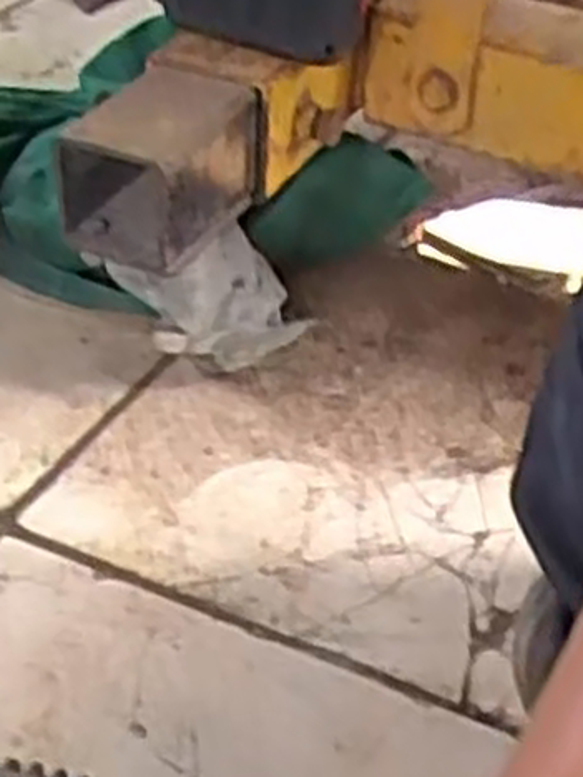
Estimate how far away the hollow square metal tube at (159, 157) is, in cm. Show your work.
Edge pixels: (159, 66), (159, 274)
Real span ≈ 10.6 cm
Apparent span = 274 - 66 = 208 px
Focal length ≈ 1300 px
Distance from the camera = focal length × real span / apparent span = 1300 × 10.6 / 208 = 66.2 cm
